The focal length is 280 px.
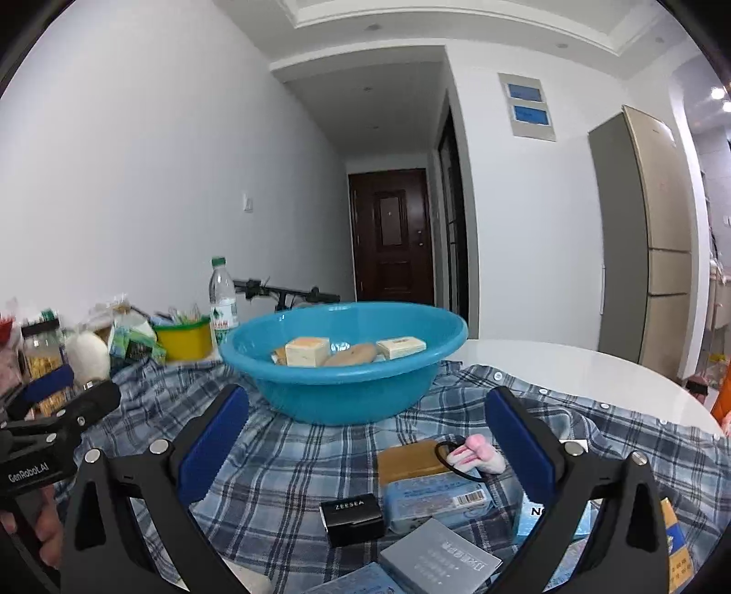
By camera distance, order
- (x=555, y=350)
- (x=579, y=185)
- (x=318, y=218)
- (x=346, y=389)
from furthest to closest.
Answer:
(x=318, y=218), (x=579, y=185), (x=555, y=350), (x=346, y=389)

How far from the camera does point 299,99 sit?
2059 millimetres

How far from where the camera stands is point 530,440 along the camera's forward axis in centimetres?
6.8

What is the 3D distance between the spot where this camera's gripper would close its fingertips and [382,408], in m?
0.178

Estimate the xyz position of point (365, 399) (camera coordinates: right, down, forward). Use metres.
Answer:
(0.002, 0.094, 0.273)

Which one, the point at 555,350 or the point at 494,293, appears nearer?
the point at 555,350

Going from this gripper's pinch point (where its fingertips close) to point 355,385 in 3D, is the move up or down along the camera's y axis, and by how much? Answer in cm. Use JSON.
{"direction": "down", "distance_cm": 4.0}

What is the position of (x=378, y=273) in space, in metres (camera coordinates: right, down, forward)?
(0.234, -0.497, 4.386)

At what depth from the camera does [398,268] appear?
4.313 m

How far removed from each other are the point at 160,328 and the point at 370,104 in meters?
2.816

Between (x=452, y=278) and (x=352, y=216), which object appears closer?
(x=452, y=278)

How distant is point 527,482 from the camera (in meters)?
0.065

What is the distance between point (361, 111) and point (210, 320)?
2.823m

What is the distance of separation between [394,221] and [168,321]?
3.989 meters

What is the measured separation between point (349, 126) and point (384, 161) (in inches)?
48.98

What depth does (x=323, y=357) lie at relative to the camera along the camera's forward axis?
1.348 ft

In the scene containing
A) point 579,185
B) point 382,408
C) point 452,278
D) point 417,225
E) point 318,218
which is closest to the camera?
point 382,408

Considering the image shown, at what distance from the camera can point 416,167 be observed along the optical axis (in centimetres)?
393.6

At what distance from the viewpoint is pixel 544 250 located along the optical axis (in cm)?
142.2

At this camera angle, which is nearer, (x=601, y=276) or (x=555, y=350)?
(x=555, y=350)

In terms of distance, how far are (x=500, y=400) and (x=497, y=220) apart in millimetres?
1626

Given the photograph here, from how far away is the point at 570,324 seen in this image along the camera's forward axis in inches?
57.79

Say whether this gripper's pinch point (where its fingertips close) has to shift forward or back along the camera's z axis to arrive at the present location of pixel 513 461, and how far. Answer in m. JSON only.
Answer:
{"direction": "back", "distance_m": 0.053}

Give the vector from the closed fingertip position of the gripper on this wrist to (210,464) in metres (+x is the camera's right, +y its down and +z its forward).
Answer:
(-0.050, 0.014, -0.059)

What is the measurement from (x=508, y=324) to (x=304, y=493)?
1648 millimetres

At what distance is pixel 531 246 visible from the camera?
1.434 metres

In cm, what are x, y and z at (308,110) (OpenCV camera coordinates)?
(-55.9, -197.1, 230.2)
